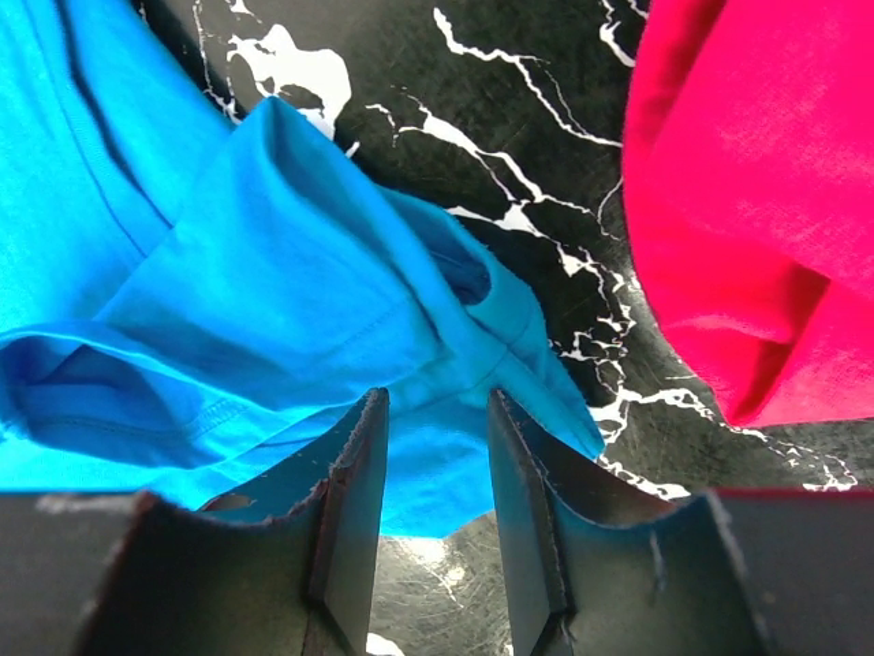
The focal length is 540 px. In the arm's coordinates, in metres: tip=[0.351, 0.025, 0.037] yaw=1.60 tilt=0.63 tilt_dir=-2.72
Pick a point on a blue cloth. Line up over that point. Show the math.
Blue cloth: at (213, 283)
Spot straight below the gripper: (449, 384)
Offset right in the picture ~ -0.074 m
Offset up in the picture ~ 0.029 m
Picture right, in the arm's axes = (cos(yaw), sin(yaw)) = (cos(1.60), sin(1.60)) = (-0.029, 1.000)
Picture up, in the arm's axes = (-sin(yaw), cos(yaw)) = (-1.000, -0.029)
Move = offset right * picture right + offset up * picture up = -0.074 * (-0.029, 1.000) + 0.029 * (-1.000, -0.029) = (-0.027, -0.075) m
Goal = tip + move = (0.351, 0.025) + (-0.027, -0.075) = (0.324, -0.050) m
Length of the move = sqrt((-0.027)**2 + (-0.075)**2) = 0.080 m
Lined up already (within 0.02 m)? 0.080 >= 0.02, so no
